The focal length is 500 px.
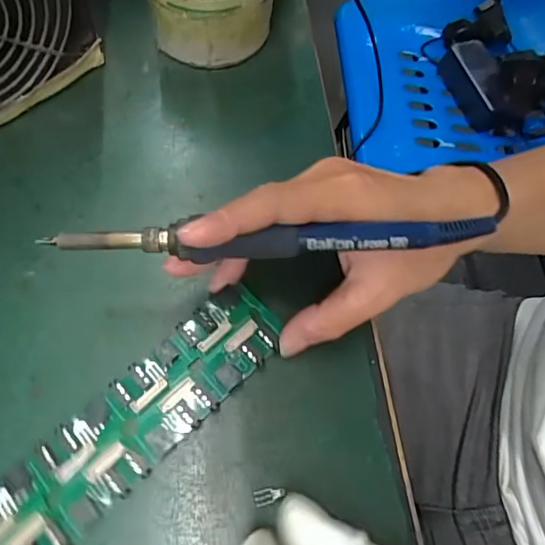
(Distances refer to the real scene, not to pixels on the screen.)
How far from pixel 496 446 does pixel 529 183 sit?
213 mm

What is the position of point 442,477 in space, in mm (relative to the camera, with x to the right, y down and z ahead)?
(137, 165, 439)

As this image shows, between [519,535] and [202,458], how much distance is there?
26.2cm

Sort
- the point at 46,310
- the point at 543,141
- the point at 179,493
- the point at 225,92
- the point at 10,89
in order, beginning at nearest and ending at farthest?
the point at 179,493 → the point at 46,310 → the point at 10,89 → the point at 225,92 → the point at 543,141

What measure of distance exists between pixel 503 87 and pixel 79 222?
2.056 ft

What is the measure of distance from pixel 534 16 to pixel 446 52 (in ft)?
0.466

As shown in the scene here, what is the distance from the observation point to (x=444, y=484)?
1.435ft

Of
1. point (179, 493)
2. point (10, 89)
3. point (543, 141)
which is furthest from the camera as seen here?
point (543, 141)

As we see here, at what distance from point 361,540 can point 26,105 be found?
1.027 ft

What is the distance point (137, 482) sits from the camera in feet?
0.793

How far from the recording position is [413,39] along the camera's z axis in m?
0.796

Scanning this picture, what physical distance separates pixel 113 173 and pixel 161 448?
16.9 centimetres

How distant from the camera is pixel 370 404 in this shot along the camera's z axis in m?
0.268

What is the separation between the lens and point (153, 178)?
312mm

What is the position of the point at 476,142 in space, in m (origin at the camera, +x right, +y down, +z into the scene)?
(0.295, -0.191, 0.734)

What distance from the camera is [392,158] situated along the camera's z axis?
688mm

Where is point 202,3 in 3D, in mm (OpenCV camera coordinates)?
(-44, -170, 298)

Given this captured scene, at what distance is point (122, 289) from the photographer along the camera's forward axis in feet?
0.913

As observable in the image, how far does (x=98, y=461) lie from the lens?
0.786 ft

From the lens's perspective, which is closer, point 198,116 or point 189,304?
point 189,304

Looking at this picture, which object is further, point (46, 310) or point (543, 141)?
point (543, 141)

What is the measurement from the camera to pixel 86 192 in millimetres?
305

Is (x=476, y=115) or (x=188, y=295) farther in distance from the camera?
(x=476, y=115)
